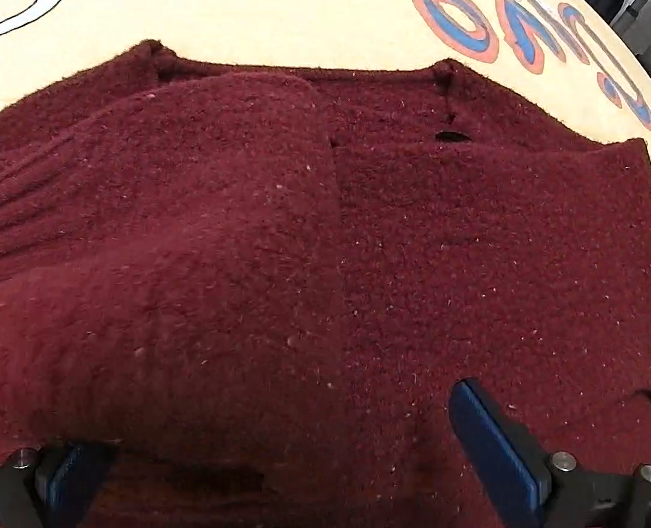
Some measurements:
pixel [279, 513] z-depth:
10.1 cm
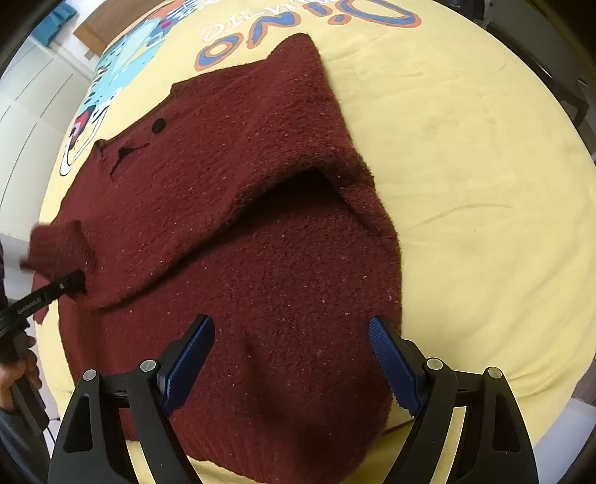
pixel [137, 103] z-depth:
25.2 cm
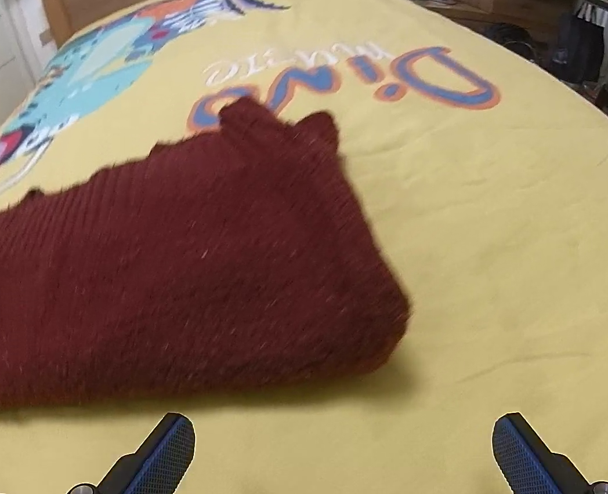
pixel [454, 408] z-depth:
14.2 cm
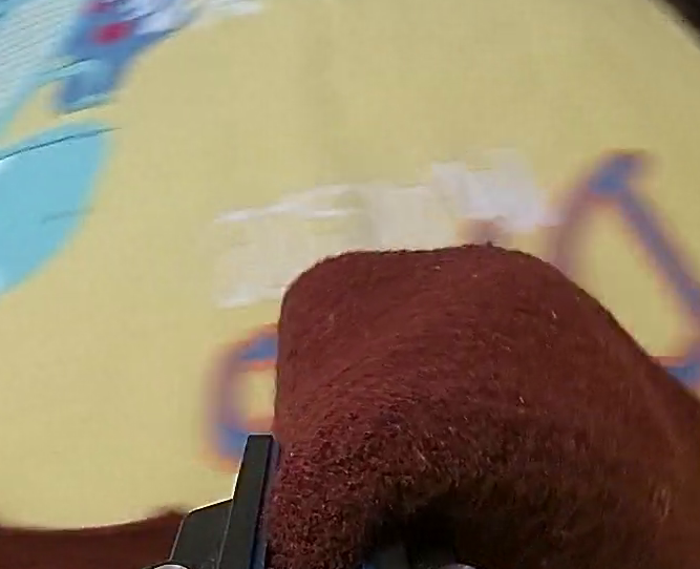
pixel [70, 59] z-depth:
92.7 cm
